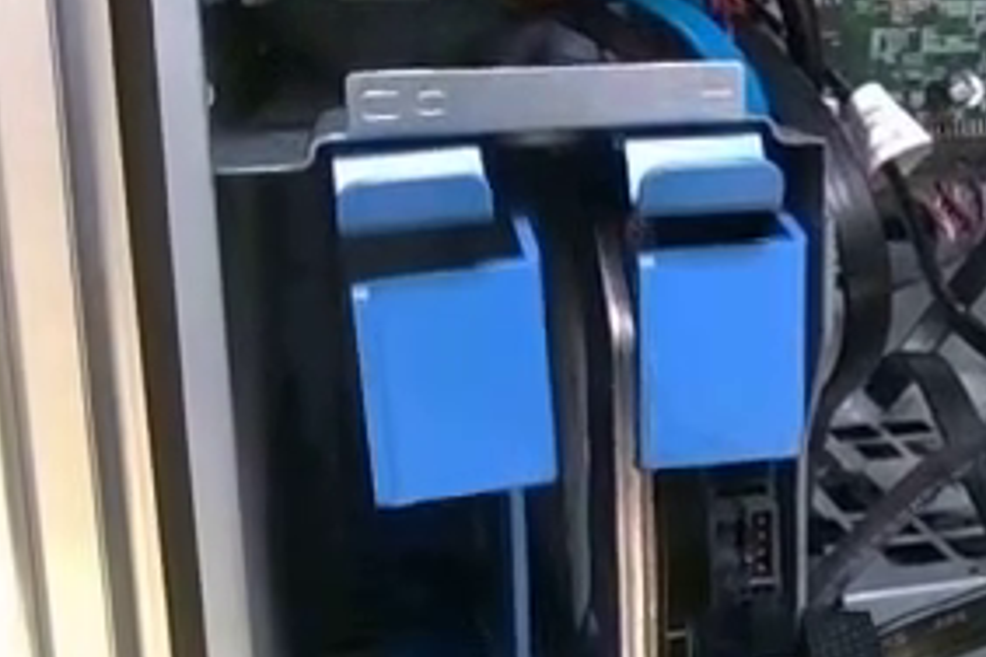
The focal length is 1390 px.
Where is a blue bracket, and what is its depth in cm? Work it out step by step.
Pixel: (722, 323)
Opposite edges: (711, 137), (730, 462)
Apparent size = √((730 − 711)² + (462 − 137)²) = 326 px
Physical size ≈ 3.8 cm
Depth = focal length × physical size / apparent size = 1390 × 3.8 / 326 = 16.2 cm
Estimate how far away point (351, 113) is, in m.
0.146
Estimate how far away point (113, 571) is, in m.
0.303
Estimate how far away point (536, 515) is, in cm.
18.9
